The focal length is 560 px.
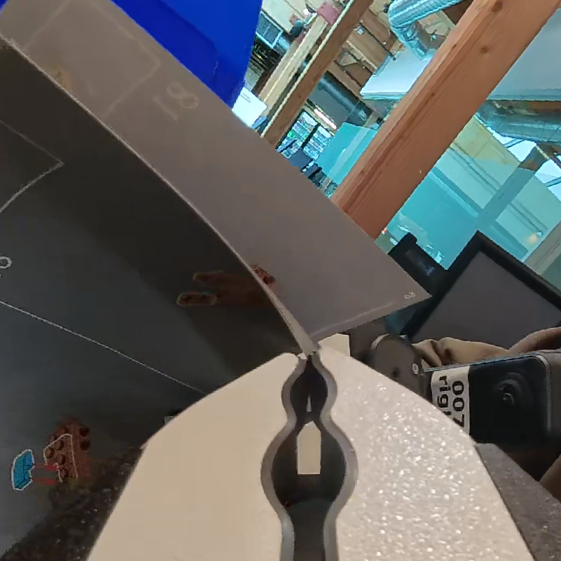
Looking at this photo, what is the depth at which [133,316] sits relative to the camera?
0.509 feet

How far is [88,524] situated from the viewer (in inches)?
3.00

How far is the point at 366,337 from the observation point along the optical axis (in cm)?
27.1

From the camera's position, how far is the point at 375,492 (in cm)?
8.0

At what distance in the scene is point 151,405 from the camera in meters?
0.166

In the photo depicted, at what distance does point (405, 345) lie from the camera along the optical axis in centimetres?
28.9

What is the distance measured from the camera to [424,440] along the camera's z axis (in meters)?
0.091

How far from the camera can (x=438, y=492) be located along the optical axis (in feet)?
0.261
